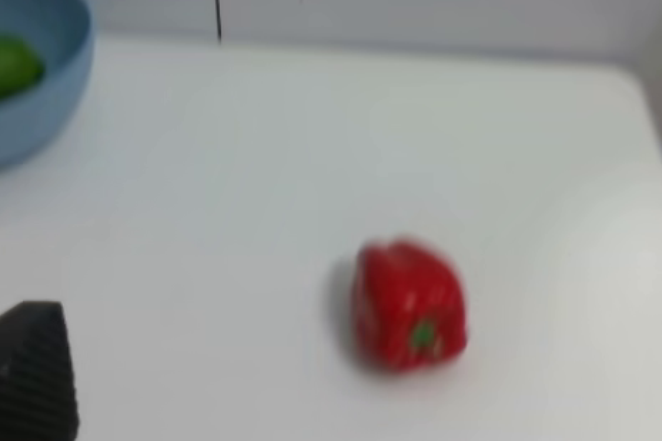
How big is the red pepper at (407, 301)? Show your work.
Physical span: about 8.2 cm
Edges: (399, 240), (416, 366)
Span in the image = sqrt((416 - 399)^2 + (366 - 240)^2) = 127 px
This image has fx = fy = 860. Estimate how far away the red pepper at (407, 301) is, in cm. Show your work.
Depth = focal length * physical span / span in the image = 860 * 8.2 / 127 = 55.5 cm
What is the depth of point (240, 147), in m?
0.675
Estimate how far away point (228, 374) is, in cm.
53.9
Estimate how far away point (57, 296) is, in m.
0.568
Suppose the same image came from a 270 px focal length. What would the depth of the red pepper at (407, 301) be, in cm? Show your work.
Depth = focal length * physical span / span in the image = 270 * 8.2 / 127 = 17.4 cm
